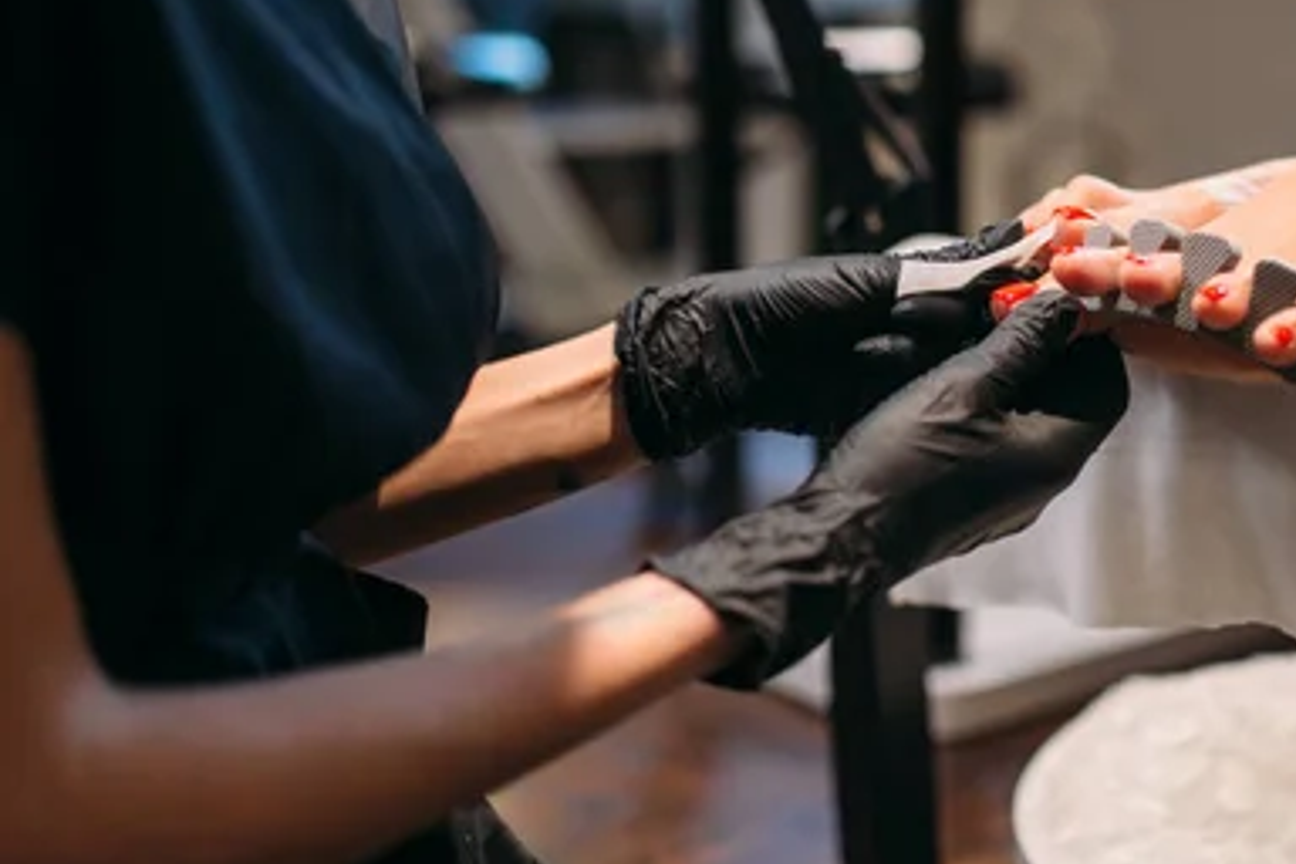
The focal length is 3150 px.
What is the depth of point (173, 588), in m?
1.14
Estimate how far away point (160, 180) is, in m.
1.07
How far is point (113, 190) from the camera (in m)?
1.06
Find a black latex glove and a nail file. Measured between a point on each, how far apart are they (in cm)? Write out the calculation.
Black latex glove: pixel (912, 487), depth ≈ 121.7 cm
Nail file: pixel (970, 268), depth ≈ 142.8 cm
Difference in the image plane ≈ 8.7 cm
Depth difference = 142.8 - 121.7 = 21.1 cm
Straight-line distance = sqrt(difference in the image plane^2 + depth difference^2) = sqrt(8.7^2 + 21.1^2) = 22.8 cm
